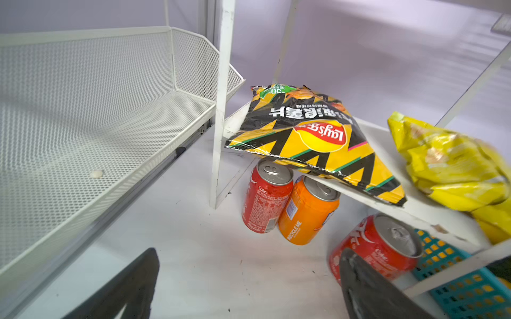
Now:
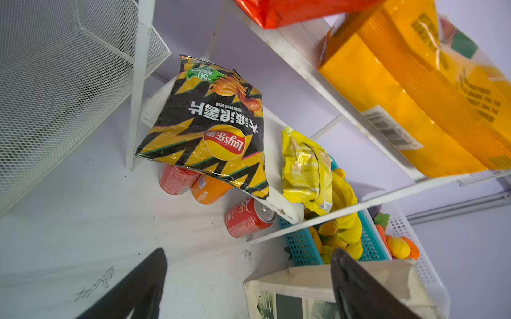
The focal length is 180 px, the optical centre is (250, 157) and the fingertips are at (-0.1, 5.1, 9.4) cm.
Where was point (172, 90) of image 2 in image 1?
[249, 109]
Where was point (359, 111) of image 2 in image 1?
out of view
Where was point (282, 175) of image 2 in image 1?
[412, 176]
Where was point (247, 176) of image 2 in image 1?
[364, 171]
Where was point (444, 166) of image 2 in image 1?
out of view
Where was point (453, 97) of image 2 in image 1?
out of view
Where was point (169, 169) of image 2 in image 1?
[254, 194]
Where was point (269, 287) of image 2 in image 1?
out of view
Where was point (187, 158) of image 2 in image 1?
[280, 151]
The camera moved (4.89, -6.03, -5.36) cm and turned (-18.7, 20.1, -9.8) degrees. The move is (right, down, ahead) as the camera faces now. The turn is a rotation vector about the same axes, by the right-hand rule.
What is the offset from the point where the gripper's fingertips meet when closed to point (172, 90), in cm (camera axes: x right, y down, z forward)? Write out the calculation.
Match in image 1: (249, 109)
Lens distortion: small
Corrected for the turn = (249, 109) rotated by (18.7, -20.1, 9.8) degrees = (193, 26)
Disparity in y = 26 - 90 = -64 px
Pixels from centre = 26 - 157 = -131 px
Depth = (focal length × move down - pixels from centre × move ahead) / disparity = (180 × (-6.03) - (-131) × (-5.36)) / (-64) = (-1085.4 - 702.16) / (-64) = -1787.56 / (-64) = 27.9 cm
Right of the camera ≈ -12.1 cm
Down from the camera ≈ -9.8 cm
Offset = (right, down, depth) - fingertips = (-12.1, -9.8, 27.9) - (-0.1, 5.1, 9.4) = (-12.0, -14.9, 18.5) cm
Would closing now pinch that exact spot? no
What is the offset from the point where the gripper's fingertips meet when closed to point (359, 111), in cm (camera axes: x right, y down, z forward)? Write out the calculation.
Match in image 1: out of view, so can't triangulate
Estimated depth ≈ 13.5 cm
Right of the camera ≈ 8.2 cm
Down from the camera ≈ -3.2 cm
Offset = (right, down, depth) - fingertips = (8.2, -3.2, 13.5) - (-0.1, 5.1, 9.4) = (8.3, -8.3, 4.1) cm
Would closing now pinch that exact spot? no
